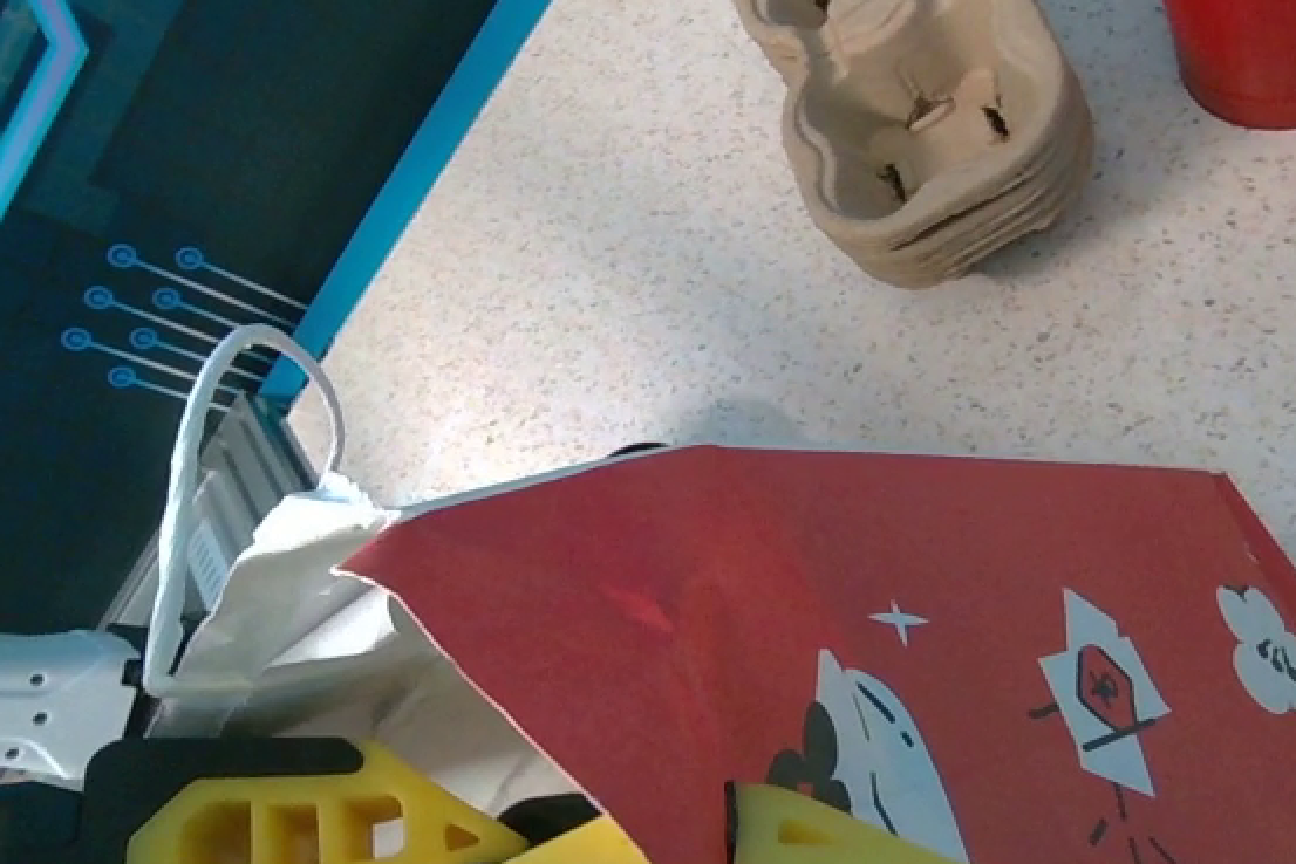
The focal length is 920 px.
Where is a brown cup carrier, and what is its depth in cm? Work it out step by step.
Position in the image: (938, 120)
Edges: (786, 119), (1049, 29)
Apparent span = √((1049 - 786)² + (119 - 29)²) = 278 px
True span ≈ 10.5 cm
Distance from the camera = focal length · true span / apparent span = 920 · 10.5 / 278 = 34.7 cm
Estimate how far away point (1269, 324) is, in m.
0.337
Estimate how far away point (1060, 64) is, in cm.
31.6
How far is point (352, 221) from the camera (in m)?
0.737
